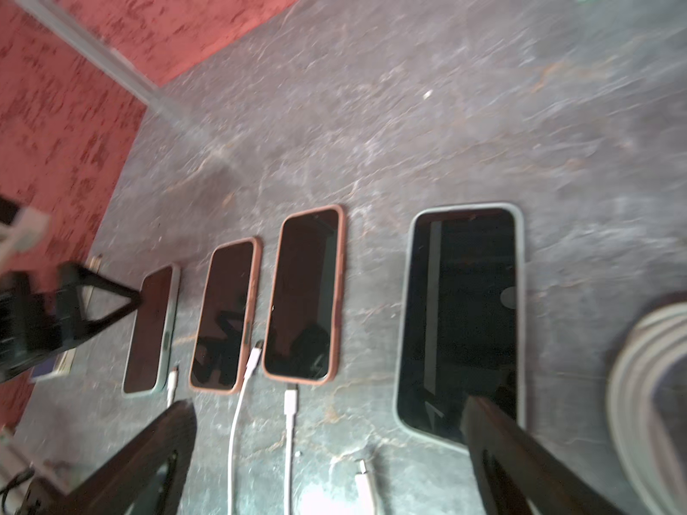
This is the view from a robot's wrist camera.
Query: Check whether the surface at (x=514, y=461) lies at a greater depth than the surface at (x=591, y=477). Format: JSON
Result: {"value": false}
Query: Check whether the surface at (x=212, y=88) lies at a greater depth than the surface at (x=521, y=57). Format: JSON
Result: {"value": true}
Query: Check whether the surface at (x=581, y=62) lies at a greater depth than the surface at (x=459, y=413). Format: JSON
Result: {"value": true}
